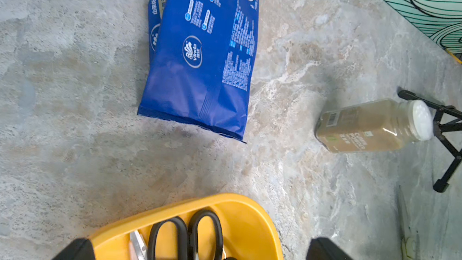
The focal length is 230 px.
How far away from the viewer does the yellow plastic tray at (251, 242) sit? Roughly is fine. Around 20 centimeters.
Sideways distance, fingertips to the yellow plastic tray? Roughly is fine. Right: 4 centimeters.
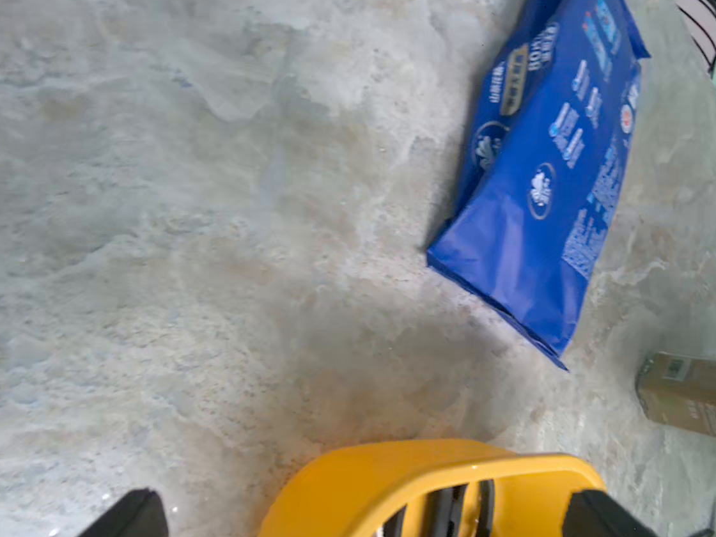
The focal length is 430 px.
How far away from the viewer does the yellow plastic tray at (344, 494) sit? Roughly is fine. Around 14 centimeters.
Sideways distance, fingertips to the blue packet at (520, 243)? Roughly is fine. Right: 8 centimeters.
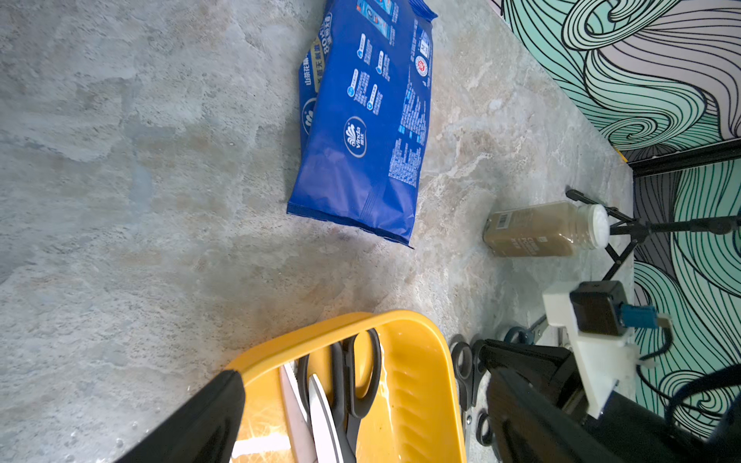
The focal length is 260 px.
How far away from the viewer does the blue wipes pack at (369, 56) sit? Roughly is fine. Around 20 centimeters.
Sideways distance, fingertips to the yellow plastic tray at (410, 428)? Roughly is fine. Right: 4 centimeters.
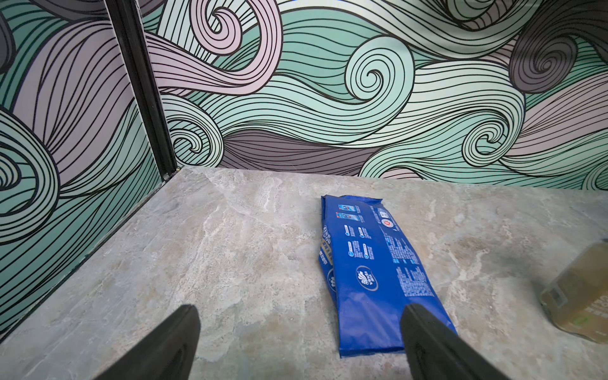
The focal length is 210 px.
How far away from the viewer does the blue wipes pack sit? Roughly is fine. Around 23 centimeters.
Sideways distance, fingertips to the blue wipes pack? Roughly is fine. Right: 8 centimeters.
